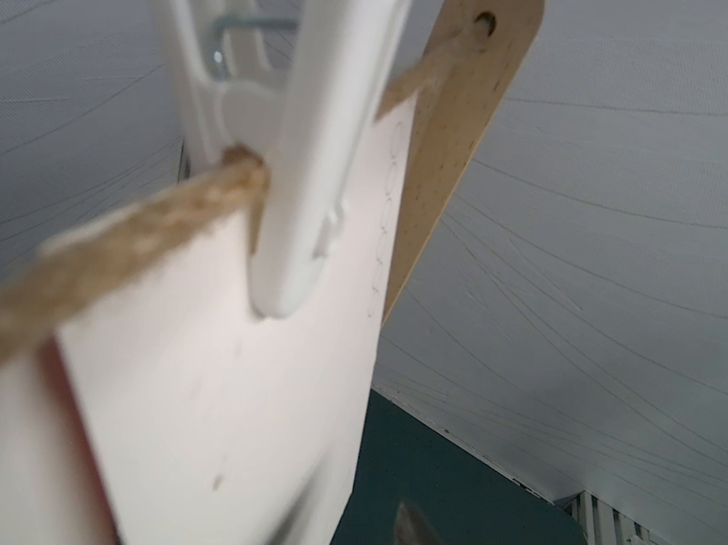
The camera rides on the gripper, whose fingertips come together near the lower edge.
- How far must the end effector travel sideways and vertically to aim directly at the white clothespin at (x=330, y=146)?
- right 0.4 centimeters and up 7.8 centimeters
